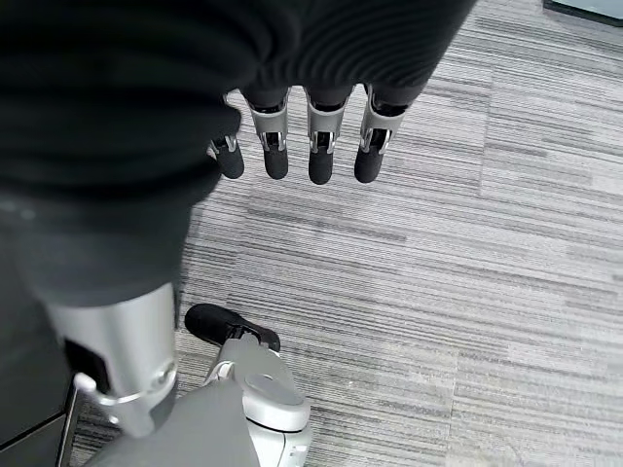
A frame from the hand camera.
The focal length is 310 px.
Operator: Between the surface at (228, 123) and the surface at (577, 111), what's closest to the camera?
Robot: surface at (228, 123)
Operator: Camera distance of the surface at (553, 322), in inches? Digits only.
Robot: 21.9
Operator: Which is further into the scene, the surface at (114, 450) or the surface at (76, 269)?
Robot: surface at (114, 450)
Operator: Is distance camera to the surface at (148, 85) smaller than 0.7 in?
Robot: No.
Operator: How far off is the surface at (145, 142) from whoever took this picture, in inches? Digits only.
Robot: 2.0
Operator: How much distance lies between the surface at (553, 322) and the surface at (148, 85), point to point, in inches? Digits only.
Robot: 28.5
